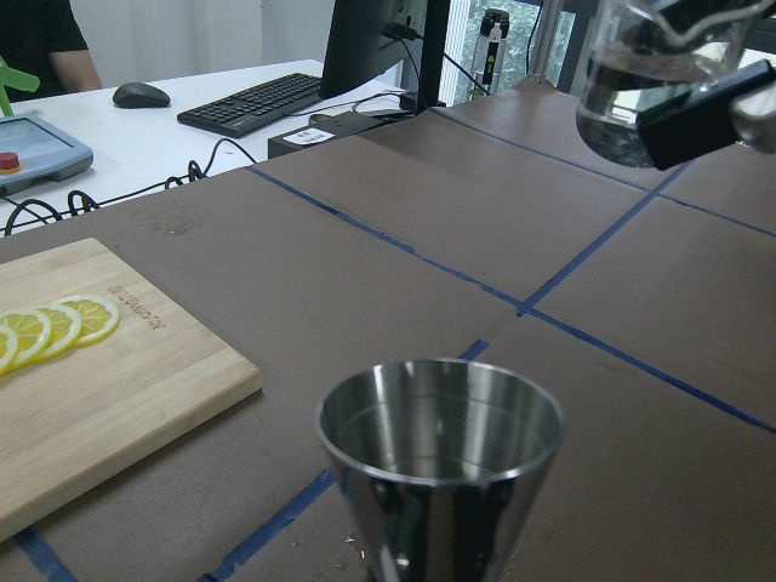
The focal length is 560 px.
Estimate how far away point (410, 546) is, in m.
0.10
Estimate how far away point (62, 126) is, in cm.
101.5
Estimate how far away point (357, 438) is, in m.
0.13
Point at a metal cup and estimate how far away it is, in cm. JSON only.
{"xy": [440, 445], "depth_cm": 13.8}
